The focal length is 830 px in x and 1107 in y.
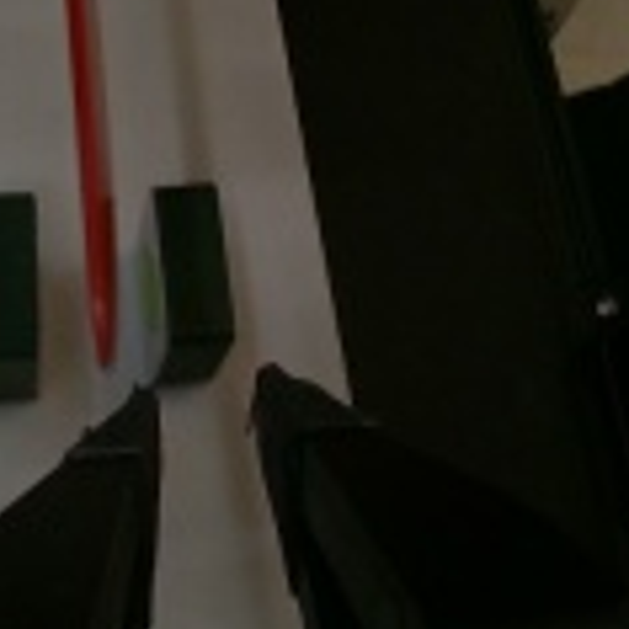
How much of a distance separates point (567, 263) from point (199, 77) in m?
0.118

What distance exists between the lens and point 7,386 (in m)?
0.186

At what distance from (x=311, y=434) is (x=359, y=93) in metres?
0.157

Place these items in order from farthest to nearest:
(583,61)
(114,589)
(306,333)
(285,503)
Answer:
1. (583,61)
2. (306,333)
3. (285,503)
4. (114,589)

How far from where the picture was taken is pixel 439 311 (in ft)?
0.798

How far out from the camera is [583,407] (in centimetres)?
24.8

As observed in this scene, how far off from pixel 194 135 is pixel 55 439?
0.077m

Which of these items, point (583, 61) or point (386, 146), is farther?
point (583, 61)

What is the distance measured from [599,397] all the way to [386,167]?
7.9cm

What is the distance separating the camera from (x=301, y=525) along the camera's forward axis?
4.82 inches

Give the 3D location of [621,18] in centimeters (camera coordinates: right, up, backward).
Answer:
(43.1, 31.7, -122.7)

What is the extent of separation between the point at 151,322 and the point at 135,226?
0.100 ft

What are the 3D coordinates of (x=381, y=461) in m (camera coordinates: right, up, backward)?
(0.008, -0.014, -0.105)

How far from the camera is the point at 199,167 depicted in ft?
0.765

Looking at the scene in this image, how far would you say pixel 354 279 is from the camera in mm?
238

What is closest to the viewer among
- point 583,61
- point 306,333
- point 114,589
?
point 114,589

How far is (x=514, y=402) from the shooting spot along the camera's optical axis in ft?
0.795

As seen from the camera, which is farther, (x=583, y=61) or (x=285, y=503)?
(x=583, y=61)

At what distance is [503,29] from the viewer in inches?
10.91

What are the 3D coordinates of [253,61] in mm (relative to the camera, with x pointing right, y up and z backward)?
(-19, 57, -248)

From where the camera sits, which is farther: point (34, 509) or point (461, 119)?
point (461, 119)

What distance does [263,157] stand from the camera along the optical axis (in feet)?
0.787

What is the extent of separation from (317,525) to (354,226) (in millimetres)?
138
